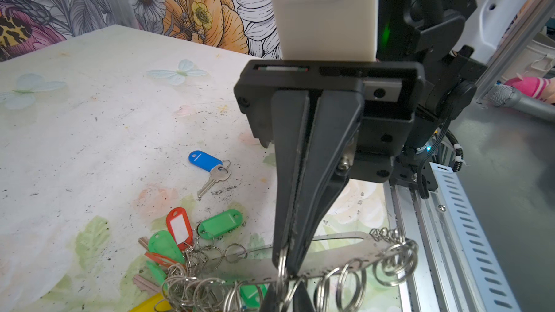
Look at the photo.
If you compare how far the metal key @ 219,172 and the green tag @ 226,221 are from the gripper's fingertips, which one is farther?
Answer: The metal key.
Which horizontal direction in the frame should the gripper slide to line up with the red tag @ 176,219?
Answer: Left.
Looking at the picture, is the red tag @ 176,219 down or up from the metal key @ 219,172? Just say which.
Answer: Down.
Is the straight-line distance from the robot's fingertips to the blue tag @ 199,158 more than 100 mm? Write 1 for yes and 0 for no.
Answer: 1
